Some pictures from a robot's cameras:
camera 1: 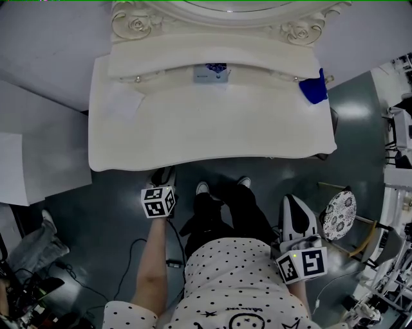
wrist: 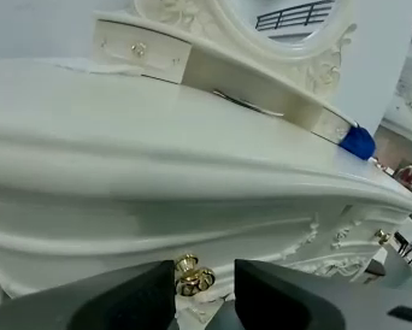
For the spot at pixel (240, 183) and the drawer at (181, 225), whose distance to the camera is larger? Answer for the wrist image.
The drawer at (181, 225).
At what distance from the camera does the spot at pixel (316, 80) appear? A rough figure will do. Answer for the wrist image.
About 511 millimeters.
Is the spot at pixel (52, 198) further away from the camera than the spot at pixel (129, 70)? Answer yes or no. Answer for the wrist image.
No.
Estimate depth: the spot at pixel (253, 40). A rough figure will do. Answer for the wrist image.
About 411 millimeters.
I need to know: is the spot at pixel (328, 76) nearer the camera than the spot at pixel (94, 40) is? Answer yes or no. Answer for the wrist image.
No.
